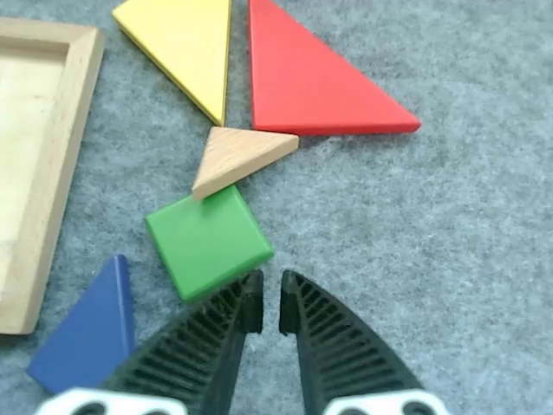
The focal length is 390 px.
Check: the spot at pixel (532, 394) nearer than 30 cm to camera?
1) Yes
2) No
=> 1
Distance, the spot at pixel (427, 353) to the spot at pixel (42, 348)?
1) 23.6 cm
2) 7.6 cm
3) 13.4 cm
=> 3
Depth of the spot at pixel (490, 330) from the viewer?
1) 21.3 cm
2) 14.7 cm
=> 2
